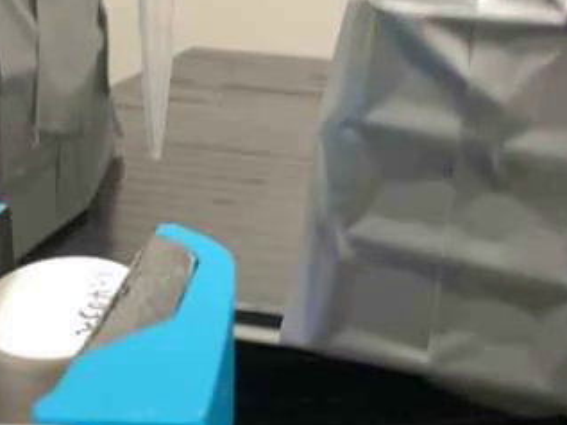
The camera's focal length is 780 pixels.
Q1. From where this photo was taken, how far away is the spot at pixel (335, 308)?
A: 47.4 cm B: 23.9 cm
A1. B

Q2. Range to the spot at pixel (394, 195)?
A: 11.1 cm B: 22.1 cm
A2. B

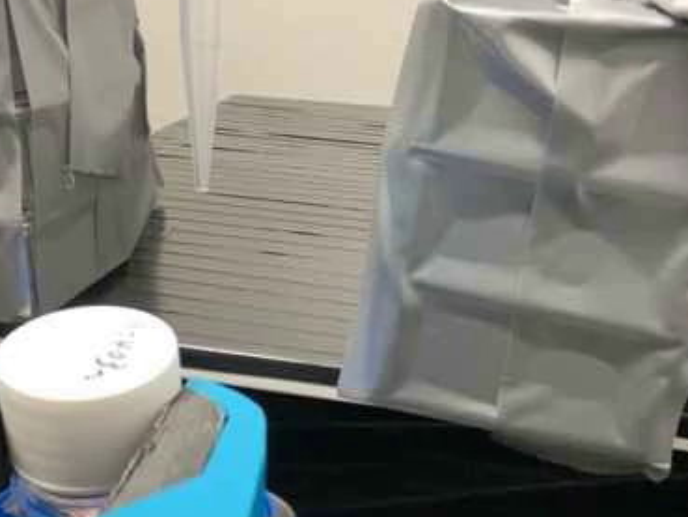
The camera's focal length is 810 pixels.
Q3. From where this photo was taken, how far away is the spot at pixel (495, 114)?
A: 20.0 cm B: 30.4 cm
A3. A

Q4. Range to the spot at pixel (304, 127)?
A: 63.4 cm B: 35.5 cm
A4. A

